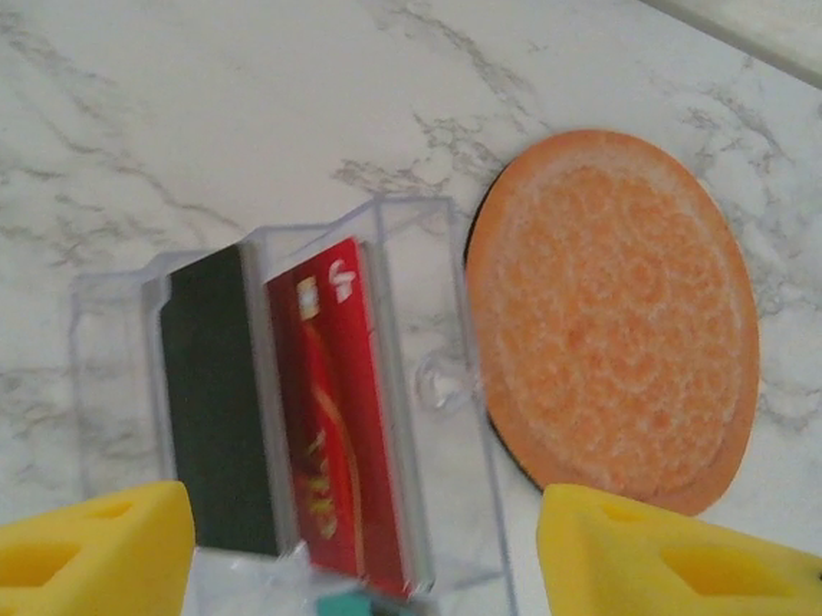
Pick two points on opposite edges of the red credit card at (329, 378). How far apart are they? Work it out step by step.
True size: about 8.6 cm
Edges: (312, 257), (358, 577)
Size in the image = sqrt((358 - 312)^2 + (577 - 257)^2) = 323 px
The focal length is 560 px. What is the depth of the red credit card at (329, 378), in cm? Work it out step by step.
Depth = focal length * true size / size in the image = 560 * 8.6 / 323 = 14.9 cm
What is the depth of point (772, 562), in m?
0.07
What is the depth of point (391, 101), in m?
0.27
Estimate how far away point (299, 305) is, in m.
0.16
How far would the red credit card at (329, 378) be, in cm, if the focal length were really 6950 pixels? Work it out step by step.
Depth = focal length * true size / size in the image = 6950 * 8.6 / 323 = 185.0 cm
